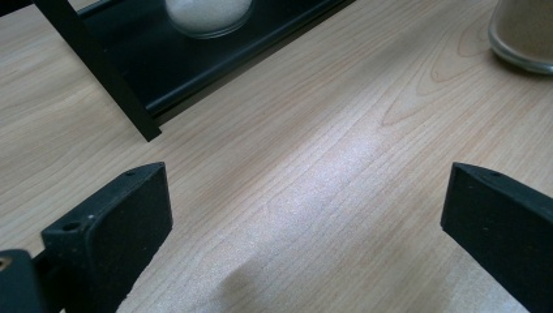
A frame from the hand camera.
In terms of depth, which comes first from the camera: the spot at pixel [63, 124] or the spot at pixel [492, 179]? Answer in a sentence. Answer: That would be the spot at pixel [492, 179].
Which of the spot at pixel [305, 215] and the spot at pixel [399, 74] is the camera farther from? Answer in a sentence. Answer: It's the spot at pixel [399, 74].
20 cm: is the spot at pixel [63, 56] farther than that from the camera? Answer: Yep.
